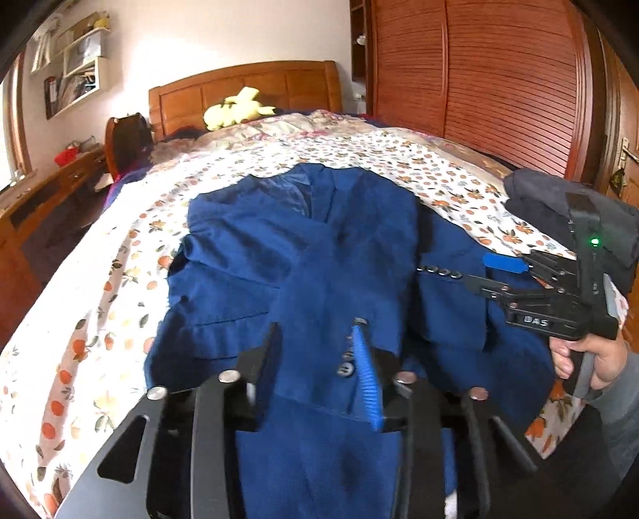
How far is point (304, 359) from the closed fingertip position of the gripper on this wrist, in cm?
10.2

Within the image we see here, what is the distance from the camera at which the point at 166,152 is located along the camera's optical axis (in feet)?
3.761

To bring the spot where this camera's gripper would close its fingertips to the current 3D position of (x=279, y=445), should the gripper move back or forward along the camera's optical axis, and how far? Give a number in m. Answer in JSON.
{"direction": "forward", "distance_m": 0.023}

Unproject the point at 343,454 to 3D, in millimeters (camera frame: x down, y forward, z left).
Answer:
(138, 143, -19)

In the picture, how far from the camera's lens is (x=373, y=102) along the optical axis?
145.2 centimetres

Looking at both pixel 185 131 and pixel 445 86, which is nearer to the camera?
pixel 445 86

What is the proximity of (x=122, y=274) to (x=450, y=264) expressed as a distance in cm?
52.3

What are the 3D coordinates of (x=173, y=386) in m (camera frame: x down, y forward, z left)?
(0.107, 0.177, 0.132)

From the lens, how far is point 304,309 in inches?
9.82

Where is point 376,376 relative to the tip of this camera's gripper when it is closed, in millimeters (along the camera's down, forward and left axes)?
(3, -53, -20)

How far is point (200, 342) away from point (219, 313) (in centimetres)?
4.4

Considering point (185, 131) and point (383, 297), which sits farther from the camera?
point (185, 131)

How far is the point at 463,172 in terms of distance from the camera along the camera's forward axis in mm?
595

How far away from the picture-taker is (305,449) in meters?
0.150

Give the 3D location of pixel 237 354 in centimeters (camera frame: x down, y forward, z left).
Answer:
(8.7, 22.9, 8.2)

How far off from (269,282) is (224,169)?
636mm

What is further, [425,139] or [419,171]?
[425,139]

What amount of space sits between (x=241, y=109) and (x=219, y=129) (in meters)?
0.214

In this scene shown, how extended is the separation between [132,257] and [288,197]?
35.1cm

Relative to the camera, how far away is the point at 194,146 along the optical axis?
1.216m

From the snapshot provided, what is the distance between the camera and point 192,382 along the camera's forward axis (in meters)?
0.197

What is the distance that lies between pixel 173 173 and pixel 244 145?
14.96 inches

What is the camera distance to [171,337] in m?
0.224

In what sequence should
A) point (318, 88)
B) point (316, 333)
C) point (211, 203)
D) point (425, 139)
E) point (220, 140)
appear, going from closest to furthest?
point (316, 333) → point (211, 203) → point (425, 139) → point (220, 140) → point (318, 88)

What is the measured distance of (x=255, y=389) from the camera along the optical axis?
0.231ft

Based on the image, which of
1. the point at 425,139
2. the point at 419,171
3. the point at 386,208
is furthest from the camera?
the point at 425,139

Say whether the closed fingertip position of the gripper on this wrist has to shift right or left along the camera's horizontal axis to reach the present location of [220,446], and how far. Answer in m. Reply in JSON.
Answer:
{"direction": "left", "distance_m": 0.024}
